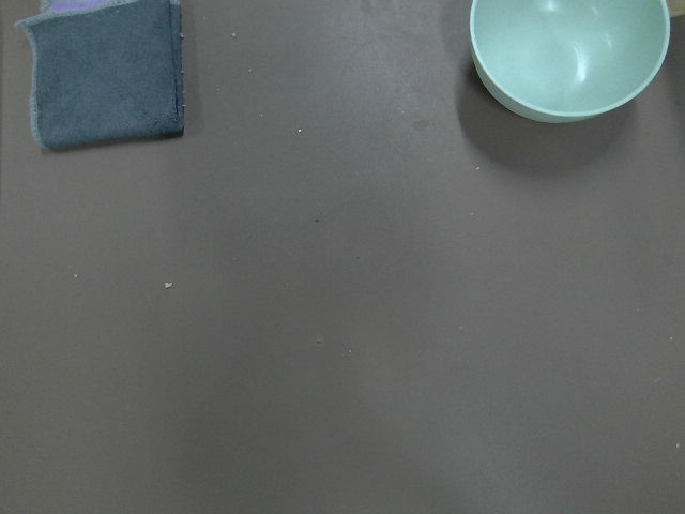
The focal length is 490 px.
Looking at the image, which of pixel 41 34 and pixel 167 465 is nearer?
pixel 167 465

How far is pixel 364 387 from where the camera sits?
371 millimetres

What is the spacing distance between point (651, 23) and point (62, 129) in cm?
45.2

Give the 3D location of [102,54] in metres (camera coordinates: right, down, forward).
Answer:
(-0.201, -0.167, 0.411)

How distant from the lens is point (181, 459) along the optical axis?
37.5 centimetres

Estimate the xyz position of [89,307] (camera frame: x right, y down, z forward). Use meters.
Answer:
(-0.202, 0.042, 0.393)

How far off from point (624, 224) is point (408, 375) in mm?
198

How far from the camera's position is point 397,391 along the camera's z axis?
0.369m

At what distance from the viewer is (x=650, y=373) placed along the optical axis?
14.07 inches

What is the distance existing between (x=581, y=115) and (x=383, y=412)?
0.248 m

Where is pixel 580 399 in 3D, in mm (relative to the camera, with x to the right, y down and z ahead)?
(172, 105, 359)

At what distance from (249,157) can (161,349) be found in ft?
0.546

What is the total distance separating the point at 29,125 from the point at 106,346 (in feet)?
0.651

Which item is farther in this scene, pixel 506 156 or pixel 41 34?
pixel 41 34

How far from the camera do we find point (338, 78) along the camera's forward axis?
40.0 cm

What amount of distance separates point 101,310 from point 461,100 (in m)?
0.330

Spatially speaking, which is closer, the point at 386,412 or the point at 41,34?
the point at 386,412

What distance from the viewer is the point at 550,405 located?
14.18 inches

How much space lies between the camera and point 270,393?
0.376 m

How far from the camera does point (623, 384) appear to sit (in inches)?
14.10

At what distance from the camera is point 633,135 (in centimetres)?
37.8
